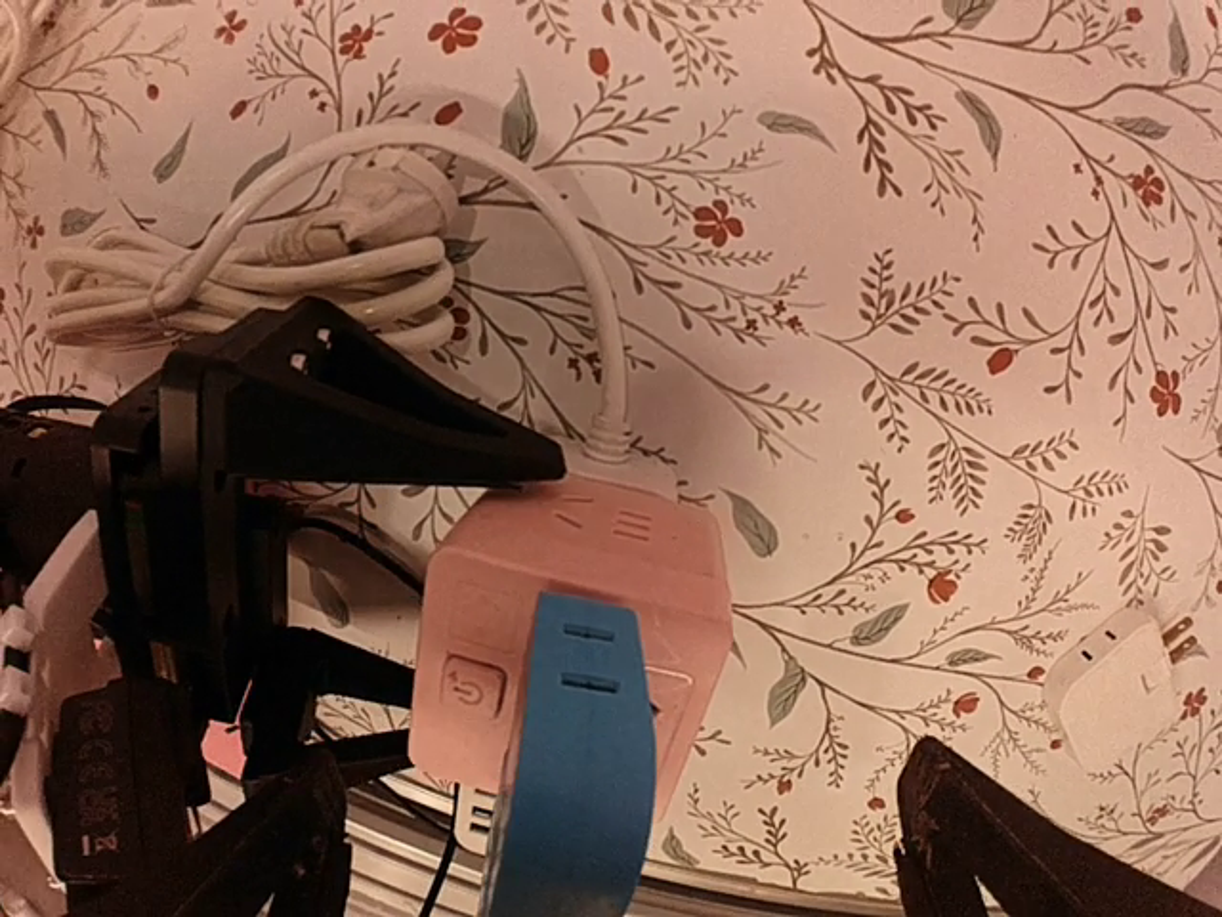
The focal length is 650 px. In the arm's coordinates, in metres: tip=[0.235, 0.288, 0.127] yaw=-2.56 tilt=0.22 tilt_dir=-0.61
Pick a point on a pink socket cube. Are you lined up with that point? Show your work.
Pink socket cube: pixel (583, 535)
Where the gripper would land: (622, 791)
Error right in the image ≈ -0.010 m
Error up in the image ≈ 0.026 m
Image right, in the arm's axes = (cos(yaw), sin(yaw)) = (cos(-2.56), sin(-2.56)) = (-0.836, -0.549)
Image up, in the arm's axes = (-sin(yaw), cos(yaw)) = (0.549, -0.836)
Move = error right · image right + error up · image up = -0.010 · (-0.836, -0.549) + 0.026 · (0.549, -0.836) = (0.023, -0.016) m
Target = tip + move = (0.235, 0.288) + (0.023, -0.016) = (0.258, 0.272) m
Distance to move = √(0.023² + (-0.016)²) = 0.028 m
Lined up (within 0.02 m)? 0.028 ≥ 0.02, so no
